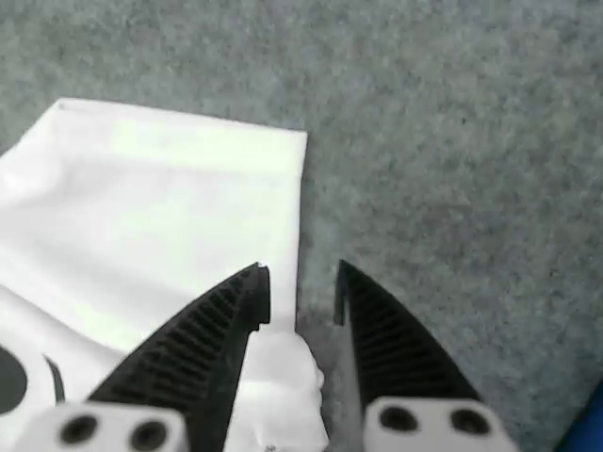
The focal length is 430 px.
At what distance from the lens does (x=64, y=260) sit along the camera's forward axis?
0.554 ft

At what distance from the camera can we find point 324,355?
0.590ft

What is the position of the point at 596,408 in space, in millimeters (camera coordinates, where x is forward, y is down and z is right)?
(175, 77, 124)

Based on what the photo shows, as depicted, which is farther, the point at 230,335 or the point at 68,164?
the point at 68,164

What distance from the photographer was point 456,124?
157 millimetres

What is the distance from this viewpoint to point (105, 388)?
3.27 inches

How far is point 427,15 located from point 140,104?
0.346 feet

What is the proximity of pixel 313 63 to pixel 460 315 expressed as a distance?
0.12 metres

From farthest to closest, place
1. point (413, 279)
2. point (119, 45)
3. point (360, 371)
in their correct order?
point (413, 279), point (119, 45), point (360, 371)

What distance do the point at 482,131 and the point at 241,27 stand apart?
0.309 feet

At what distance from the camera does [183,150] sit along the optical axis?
0.16 meters

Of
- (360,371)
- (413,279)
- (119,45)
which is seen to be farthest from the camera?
(413,279)

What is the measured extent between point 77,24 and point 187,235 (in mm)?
83

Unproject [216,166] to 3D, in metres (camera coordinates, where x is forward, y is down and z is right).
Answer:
(0.160, -0.021, -0.030)

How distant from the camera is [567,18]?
14.8 cm

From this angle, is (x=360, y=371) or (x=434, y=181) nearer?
(x=360, y=371)

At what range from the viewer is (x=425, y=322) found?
0.577 feet

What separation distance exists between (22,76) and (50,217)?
2.03 inches

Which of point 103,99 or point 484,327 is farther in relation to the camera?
point 484,327

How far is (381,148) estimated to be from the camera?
159 millimetres

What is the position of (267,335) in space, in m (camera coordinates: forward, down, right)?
(0.178, 0.048, -0.012)

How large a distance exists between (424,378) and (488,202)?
0.323 feet

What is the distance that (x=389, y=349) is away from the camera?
0.311 feet
